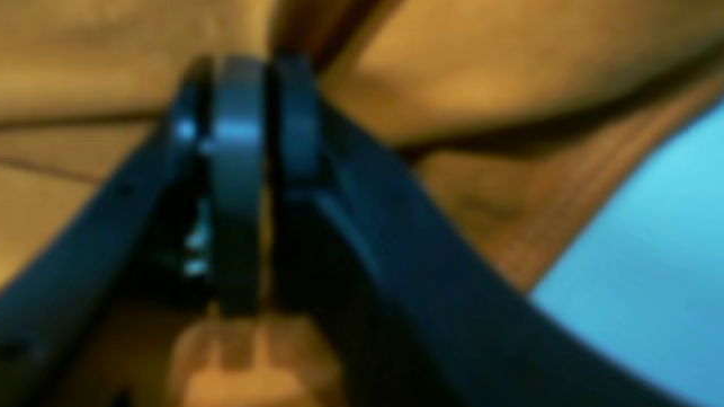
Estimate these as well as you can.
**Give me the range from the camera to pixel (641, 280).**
The depth is 129 millimetres.

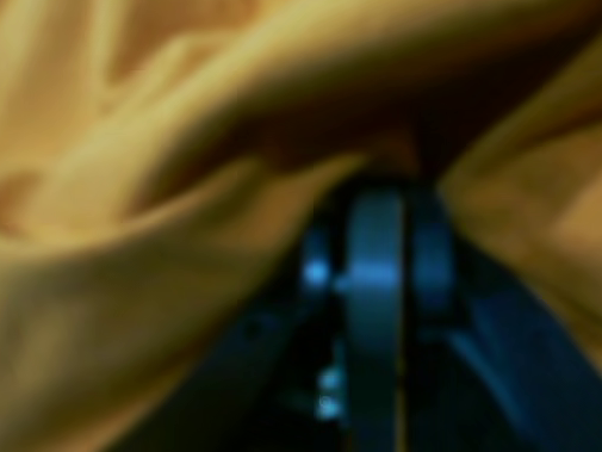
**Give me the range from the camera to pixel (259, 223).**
The depth is 112 millimetres.

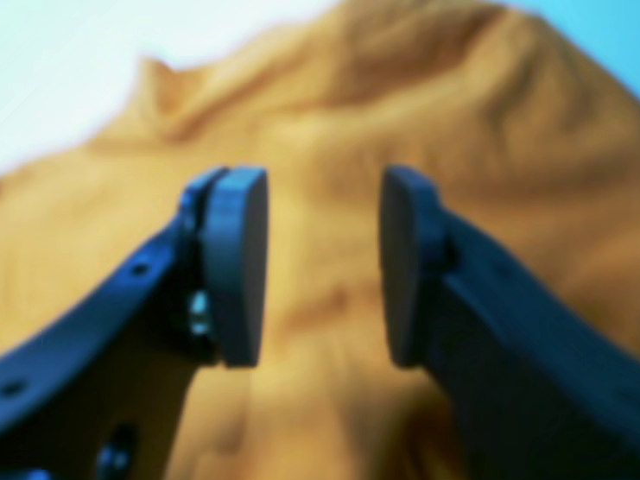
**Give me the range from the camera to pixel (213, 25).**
The depth is 222 millimetres.

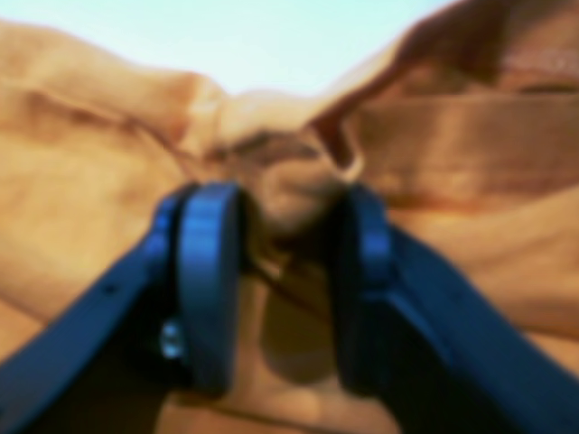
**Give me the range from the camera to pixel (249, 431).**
The depth is 107 millimetres.

